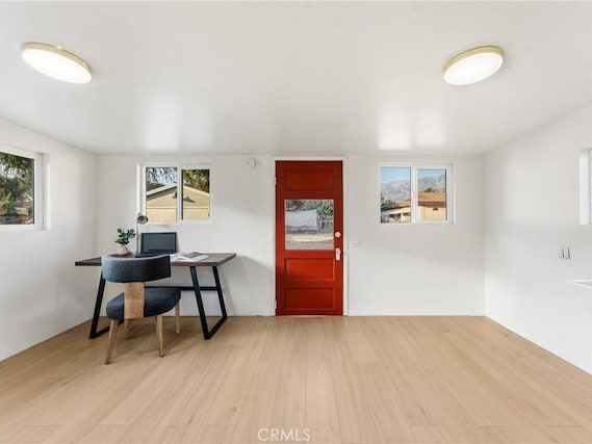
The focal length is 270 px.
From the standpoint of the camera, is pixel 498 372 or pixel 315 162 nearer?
pixel 498 372

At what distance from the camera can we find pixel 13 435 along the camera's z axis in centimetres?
163

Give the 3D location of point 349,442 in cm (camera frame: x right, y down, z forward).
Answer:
(30, 122, 149)

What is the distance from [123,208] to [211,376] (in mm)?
2508

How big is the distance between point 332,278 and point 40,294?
122 inches

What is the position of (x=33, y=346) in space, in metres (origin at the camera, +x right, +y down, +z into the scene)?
(-2.51, 1.20, 2.73)

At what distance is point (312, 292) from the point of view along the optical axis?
3.51 meters

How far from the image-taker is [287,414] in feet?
5.65

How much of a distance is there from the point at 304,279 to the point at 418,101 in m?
2.39

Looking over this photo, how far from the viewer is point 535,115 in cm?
220

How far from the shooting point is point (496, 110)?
212 cm

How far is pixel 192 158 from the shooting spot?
11.7 ft

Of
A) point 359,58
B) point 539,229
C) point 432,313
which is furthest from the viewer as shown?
point 432,313

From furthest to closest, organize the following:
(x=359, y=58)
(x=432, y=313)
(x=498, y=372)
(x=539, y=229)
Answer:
(x=432, y=313) → (x=539, y=229) → (x=498, y=372) → (x=359, y=58)

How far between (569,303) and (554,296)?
161 mm

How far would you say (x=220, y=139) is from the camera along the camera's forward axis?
2.93 metres

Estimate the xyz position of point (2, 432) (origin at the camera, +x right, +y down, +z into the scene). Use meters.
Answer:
(-1.70, 1.22, 1.66)

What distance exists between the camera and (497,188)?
3.12 meters

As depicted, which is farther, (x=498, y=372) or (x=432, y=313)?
(x=432, y=313)

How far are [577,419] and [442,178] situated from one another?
8.71ft

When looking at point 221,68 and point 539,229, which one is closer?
point 221,68

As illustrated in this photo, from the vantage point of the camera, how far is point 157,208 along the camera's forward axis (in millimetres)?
3635

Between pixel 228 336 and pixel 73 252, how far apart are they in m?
2.04
